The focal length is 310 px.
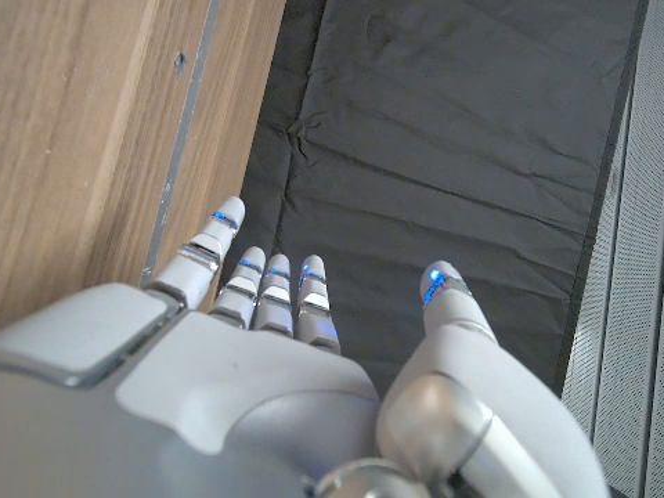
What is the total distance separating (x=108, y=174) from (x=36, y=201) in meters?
0.048

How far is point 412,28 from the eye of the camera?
27.13 inches

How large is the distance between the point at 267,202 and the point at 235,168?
0.165 metres

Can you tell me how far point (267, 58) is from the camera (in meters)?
0.491

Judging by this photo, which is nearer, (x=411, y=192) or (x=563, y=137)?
(x=411, y=192)

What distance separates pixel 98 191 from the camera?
167 millimetres

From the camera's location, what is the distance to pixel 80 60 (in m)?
0.138

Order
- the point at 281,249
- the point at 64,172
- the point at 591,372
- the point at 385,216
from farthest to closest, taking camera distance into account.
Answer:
the point at 591,372
the point at 385,216
the point at 281,249
the point at 64,172

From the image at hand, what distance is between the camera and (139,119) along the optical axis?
0.190m

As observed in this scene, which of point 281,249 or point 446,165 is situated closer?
point 281,249

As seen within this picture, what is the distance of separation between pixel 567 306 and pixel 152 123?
3.023 ft

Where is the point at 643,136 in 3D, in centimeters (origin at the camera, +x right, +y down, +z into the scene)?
(137.8, -45.8, 136.1)

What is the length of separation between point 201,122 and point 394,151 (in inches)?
18.70

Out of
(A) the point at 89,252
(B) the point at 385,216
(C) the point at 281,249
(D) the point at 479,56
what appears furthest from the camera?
(D) the point at 479,56

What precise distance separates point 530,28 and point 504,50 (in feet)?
0.287

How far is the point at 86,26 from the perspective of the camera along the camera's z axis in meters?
0.138

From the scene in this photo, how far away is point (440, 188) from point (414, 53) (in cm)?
28.3

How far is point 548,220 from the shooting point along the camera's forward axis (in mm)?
746

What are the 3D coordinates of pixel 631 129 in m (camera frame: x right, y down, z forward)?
(1.372, -0.504, 1.412)

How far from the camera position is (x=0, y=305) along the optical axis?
123mm

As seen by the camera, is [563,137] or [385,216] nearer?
[385,216]

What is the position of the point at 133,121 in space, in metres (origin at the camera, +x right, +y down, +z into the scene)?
(-0.119, -0.070, 0.185)

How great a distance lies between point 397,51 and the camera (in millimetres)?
681
